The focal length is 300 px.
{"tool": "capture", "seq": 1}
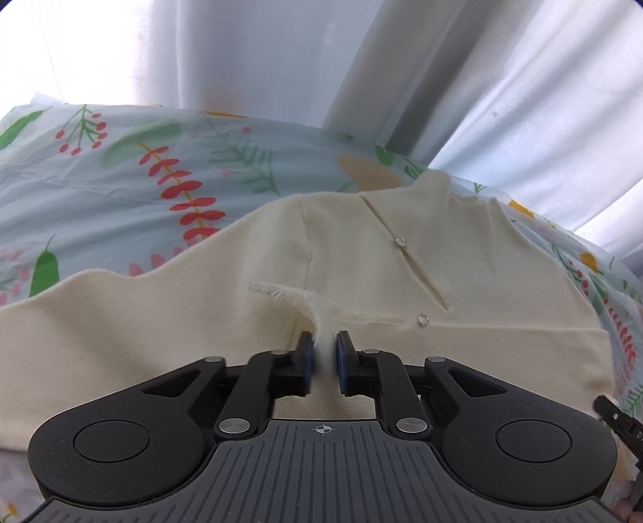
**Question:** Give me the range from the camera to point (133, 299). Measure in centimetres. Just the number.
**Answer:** 15.7

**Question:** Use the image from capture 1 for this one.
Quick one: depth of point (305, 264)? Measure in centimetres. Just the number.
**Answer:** 20.3

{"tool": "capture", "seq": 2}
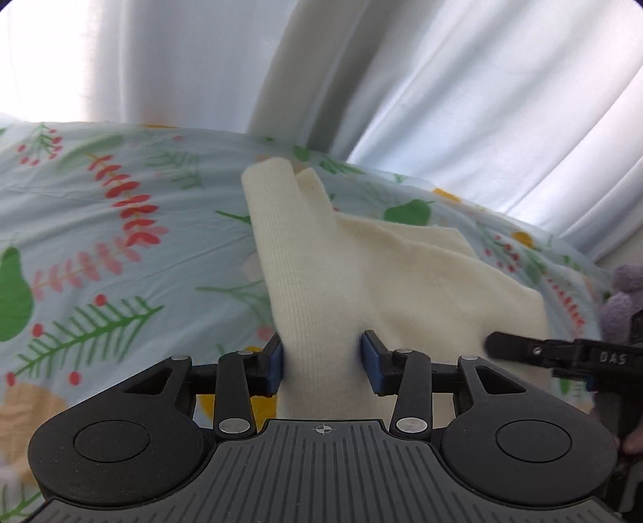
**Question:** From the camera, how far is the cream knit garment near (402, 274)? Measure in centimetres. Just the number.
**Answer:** 21.9

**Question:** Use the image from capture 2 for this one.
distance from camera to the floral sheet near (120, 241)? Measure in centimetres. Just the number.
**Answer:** 20.1

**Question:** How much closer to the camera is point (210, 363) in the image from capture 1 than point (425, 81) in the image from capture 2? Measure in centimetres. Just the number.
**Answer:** 20.2

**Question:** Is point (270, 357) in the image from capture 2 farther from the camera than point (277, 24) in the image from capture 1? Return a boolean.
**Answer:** false

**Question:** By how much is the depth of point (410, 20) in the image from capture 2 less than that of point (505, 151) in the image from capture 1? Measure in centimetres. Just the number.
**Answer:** 8.1

